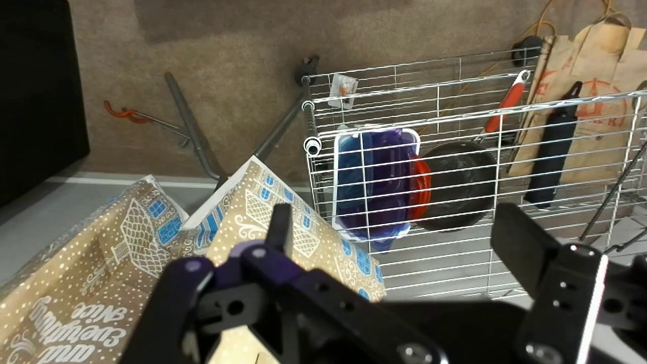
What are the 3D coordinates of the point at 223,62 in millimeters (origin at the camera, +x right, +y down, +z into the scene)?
(-410, -482, 1487)

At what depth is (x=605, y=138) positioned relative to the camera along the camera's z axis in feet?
3.084

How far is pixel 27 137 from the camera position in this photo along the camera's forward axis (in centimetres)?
122.1

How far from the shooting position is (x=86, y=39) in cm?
141.8

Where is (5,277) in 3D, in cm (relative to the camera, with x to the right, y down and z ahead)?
(-87.2, 26.0, 101.1)

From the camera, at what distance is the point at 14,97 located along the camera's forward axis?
1157mm

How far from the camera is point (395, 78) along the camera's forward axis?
1.527 m

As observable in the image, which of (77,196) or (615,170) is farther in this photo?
(77,196)

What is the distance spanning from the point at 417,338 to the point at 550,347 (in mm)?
25

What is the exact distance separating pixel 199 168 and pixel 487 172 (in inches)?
47.51

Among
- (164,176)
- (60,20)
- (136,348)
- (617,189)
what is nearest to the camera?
(136,348)

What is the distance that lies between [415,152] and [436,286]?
1.207 ft

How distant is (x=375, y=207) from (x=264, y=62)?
911 mm

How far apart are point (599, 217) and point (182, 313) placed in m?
0.931

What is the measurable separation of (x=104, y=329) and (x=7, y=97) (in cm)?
110.4

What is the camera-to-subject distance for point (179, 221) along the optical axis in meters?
0.593

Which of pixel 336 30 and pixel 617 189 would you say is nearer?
pixel 617 189

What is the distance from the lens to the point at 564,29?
150.7 centimetres

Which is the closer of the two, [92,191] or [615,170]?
[615,170]

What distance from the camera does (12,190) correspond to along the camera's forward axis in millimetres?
1178

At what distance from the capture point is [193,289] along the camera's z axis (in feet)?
0.317

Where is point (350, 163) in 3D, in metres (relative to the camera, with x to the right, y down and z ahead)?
(0.055, -0.043, 0.835)

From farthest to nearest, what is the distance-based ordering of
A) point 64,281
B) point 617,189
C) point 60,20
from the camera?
point 60,20 → point 617,189 → point 64,281
